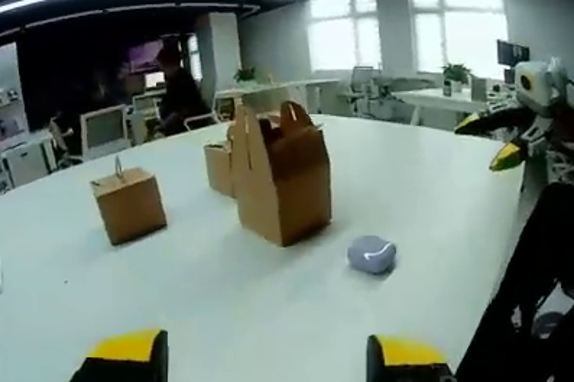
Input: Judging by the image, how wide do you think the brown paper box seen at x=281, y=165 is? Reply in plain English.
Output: Probably around 13.0 cm.
